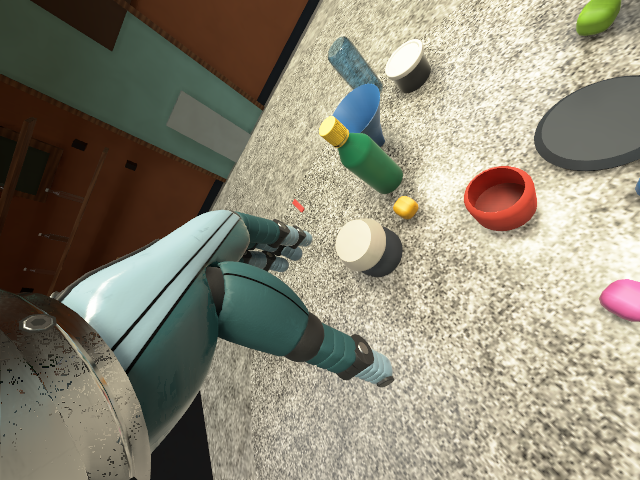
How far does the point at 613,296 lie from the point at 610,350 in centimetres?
5.8

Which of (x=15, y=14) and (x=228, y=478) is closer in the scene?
(x=228, y=478)

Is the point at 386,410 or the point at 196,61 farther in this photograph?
the point at 196,61

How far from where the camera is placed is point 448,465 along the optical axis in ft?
0.98

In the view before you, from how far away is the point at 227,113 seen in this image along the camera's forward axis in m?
3.36

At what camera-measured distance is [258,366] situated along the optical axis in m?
0.60

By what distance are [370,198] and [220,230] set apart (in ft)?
1.43

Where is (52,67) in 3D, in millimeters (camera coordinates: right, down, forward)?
(-2627, -1694, 2437)

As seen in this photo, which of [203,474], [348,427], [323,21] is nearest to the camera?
[348,427]

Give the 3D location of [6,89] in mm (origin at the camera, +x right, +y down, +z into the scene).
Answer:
(-3036, -1457, 2403)

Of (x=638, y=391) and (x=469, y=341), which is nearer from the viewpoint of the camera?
(x=638, y=391)

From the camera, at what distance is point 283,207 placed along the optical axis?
720mm

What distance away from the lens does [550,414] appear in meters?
0.26

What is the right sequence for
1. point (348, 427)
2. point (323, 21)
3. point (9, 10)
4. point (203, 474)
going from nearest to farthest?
point (348, 427) < point (323, 21) < point (203, 474) < point (9, 10)

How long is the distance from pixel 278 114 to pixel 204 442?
2403mm

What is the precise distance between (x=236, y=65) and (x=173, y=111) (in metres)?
0.99

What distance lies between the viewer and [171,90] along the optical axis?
9.701 feet

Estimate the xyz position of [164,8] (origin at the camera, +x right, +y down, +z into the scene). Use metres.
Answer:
(-1.645, -2.449, 2.625)

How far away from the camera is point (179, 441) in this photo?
6.077 ft

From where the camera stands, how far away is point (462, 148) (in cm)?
39.8

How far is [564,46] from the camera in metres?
0.34

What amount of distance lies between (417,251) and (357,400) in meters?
0.26

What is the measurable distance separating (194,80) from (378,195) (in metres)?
3.53
